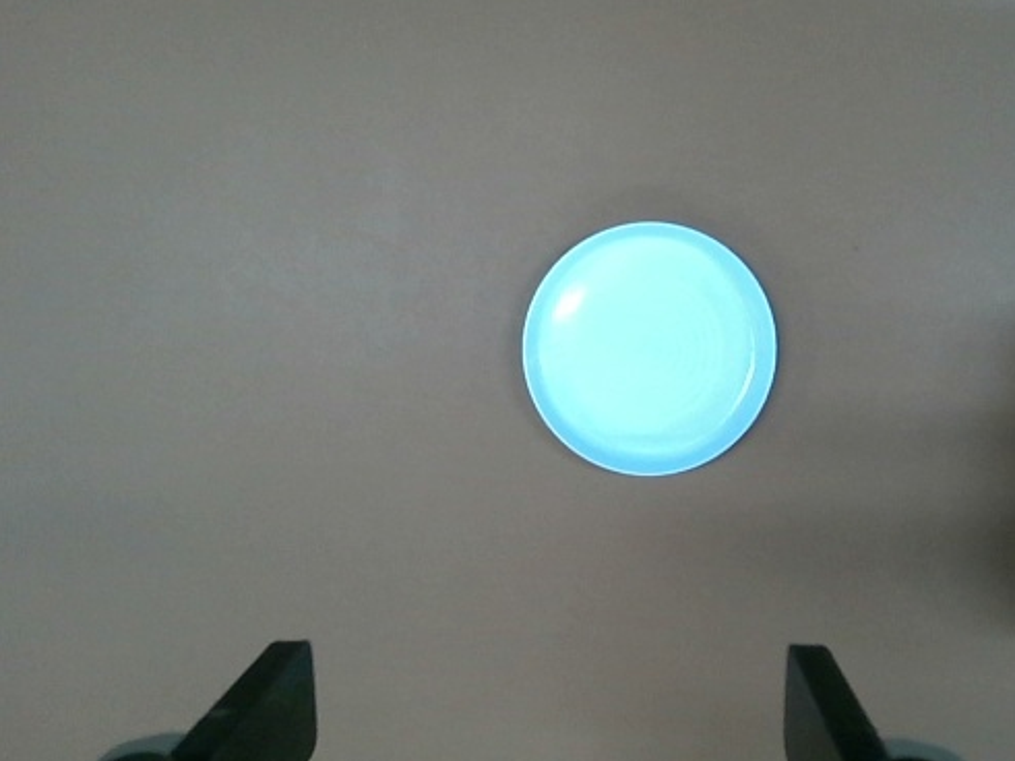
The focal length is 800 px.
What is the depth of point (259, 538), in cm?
62.9
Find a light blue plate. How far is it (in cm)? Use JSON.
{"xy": [650, 336], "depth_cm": 60.2}
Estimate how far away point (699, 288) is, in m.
0.60
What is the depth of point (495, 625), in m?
0.62
